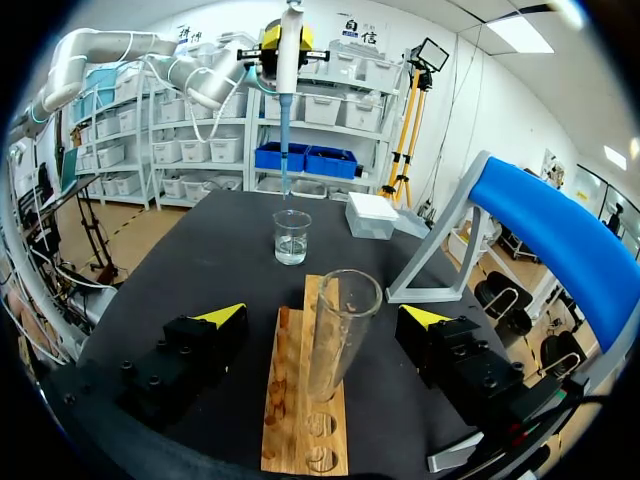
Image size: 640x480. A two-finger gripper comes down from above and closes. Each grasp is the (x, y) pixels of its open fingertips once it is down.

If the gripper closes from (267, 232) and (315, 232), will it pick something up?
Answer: Yes

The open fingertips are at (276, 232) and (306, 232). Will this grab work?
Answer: No

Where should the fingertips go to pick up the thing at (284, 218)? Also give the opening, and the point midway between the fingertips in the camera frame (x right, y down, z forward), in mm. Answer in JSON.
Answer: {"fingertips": [[267, 231], [315, 235]], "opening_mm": 87, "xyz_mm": [-59, -1, 373]}

